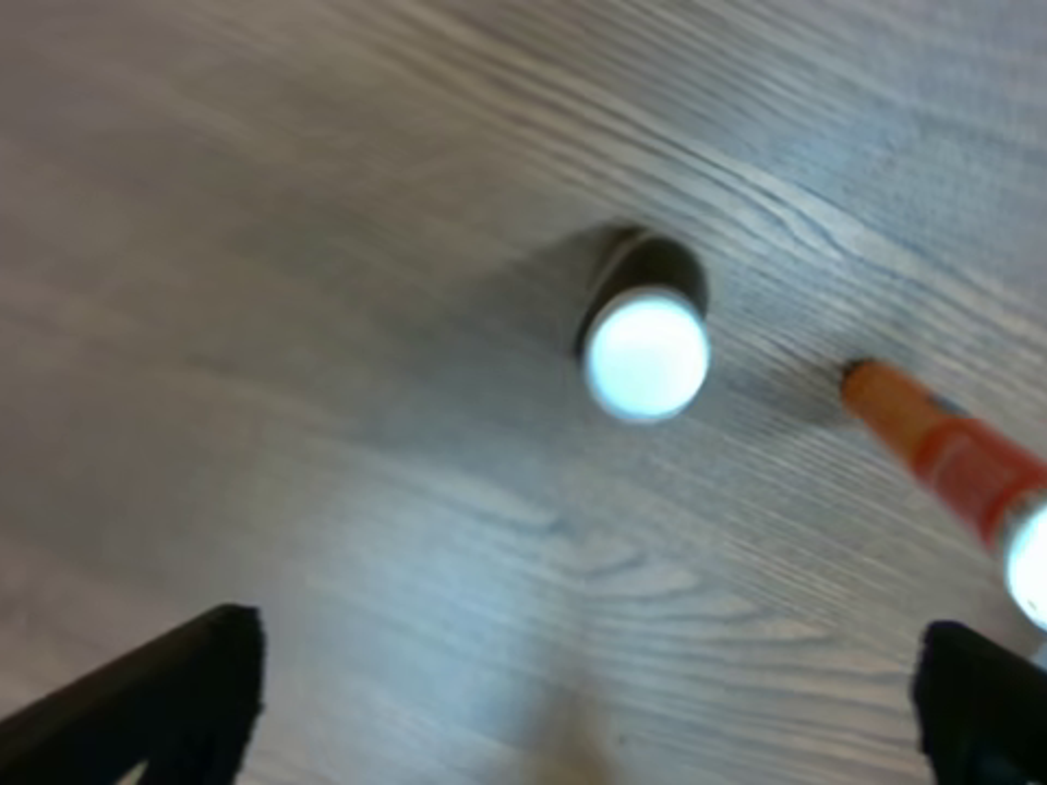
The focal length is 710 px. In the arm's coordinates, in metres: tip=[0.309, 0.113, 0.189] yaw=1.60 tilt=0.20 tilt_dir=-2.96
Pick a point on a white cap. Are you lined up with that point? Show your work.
White cap: at (644, 358)
Spot straight below the gripper: (600, 353)
Error right in the picture ≈ 0.012 m
Error up in the picture ≈ 0.022 m
Picture right, in the arm's axes = (cos(yaw), sin(yaw)) = (cos(1.60), sin(1.60)) = (-0.029, 1.000)
Picture up, in the arm's axes = (-sin(yaw), cos(yaw)) = (-1.000, -0.029)
Move = error right × picture right + error up × picture up = 0.012 × (-0.029, 1.000) + 0.022 × (-1.000, -0.029) = (-0.022, 0.011) m
Target = tip + move = (0.309, 0.113) + (-0.022, 0.011) = (0.287, 0.124) m
Distance to move = √((-0.022)² + 0.011²) = 0.025 m
Lined up (within 0.02 m)? 0.025 ≥ 0.02, so no
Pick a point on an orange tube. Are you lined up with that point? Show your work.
Orange tube: at (969, 465)
Spot straight below the gripper: (600, 353)
Error right in the picture ≈ 0.101 m
Error up in the picture ≈ -0.009 m
Picture right, in the arm's axes = (cos(yaw), sin(yaw)) = (cos(1.60), sin(1.60)) = (-0.029, 1.000)
Picture up, in the arm's axes = (-sin(yaw), cos(yaw)) = (-1.000, -0.029)
Move = error right × picture right + error up × picture up = 0.101 × (-0.029, 1.000) + (-0.009) × (-1.000, -0.029) = (0.006, 0.101) m
Target = tip + move = (0.309, 0.113) + (0.006, 0.101) = (0.315, 0.214) m
Distance to move = √(0.006² + 0.101²) = 0.101 m
Lined up (within 0.02 m)? 0.101 ≥ 0.02, so no
